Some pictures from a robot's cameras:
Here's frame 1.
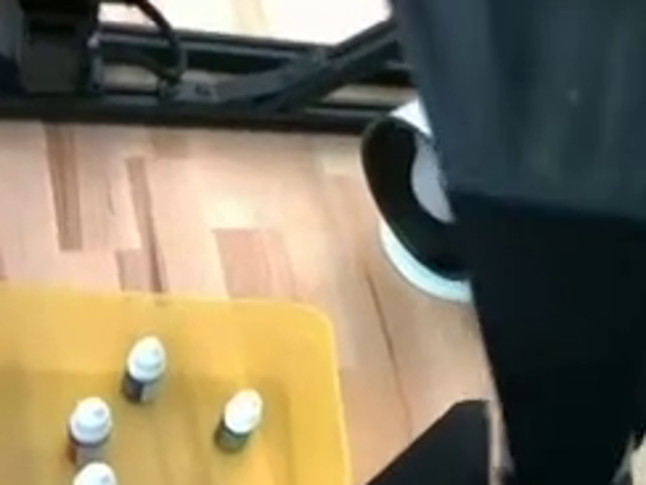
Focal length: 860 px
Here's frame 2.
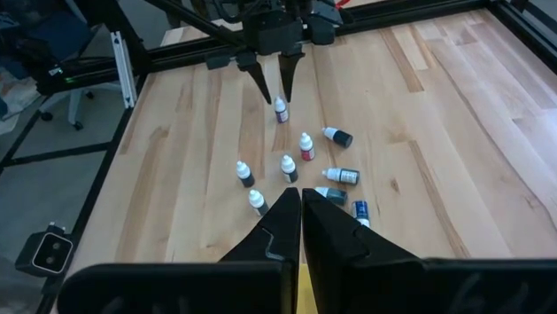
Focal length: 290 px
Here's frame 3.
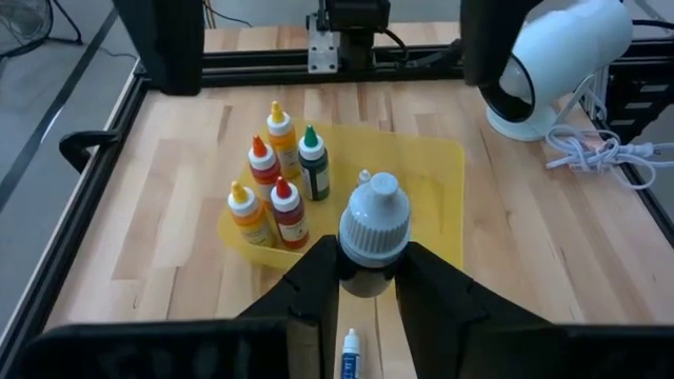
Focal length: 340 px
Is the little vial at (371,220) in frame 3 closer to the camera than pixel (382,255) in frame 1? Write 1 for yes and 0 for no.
1
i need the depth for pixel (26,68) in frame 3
2.008 metres
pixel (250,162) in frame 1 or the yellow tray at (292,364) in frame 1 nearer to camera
the yellow tray at (292,364) in frame 1
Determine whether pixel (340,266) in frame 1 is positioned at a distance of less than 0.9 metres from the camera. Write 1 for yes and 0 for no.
1
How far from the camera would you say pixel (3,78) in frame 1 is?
0.559 metres
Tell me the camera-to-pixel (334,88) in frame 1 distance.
0.608 metres
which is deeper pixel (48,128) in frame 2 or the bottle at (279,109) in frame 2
pixel (48,128) in frame 2
